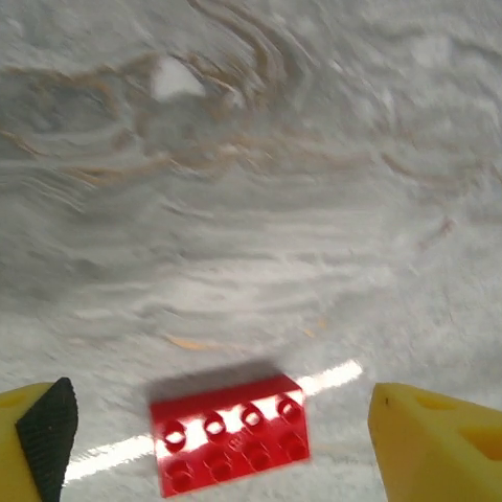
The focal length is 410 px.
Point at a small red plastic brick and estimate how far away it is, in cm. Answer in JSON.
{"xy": [219, 436], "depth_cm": 16.3}
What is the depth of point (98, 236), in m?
0.168
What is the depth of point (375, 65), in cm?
19.7
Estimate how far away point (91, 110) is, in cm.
16.6
